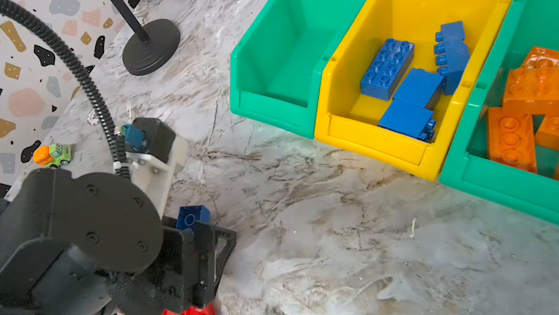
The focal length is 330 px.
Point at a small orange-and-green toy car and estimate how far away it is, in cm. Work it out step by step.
Location: (53, 153)
Edge pixels: (33, 154), (72, 155)
Span in pixels = sqrt((72 - 33)^2 + (155 - 154)^2) = 39 px
Real span ≈ 6.0 cm
Distance = focal length * real span / span in pixels = 330 * 6.0 / 39 = 50.8 cm
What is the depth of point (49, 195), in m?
0.151
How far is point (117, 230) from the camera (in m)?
0.168
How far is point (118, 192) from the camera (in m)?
0.181
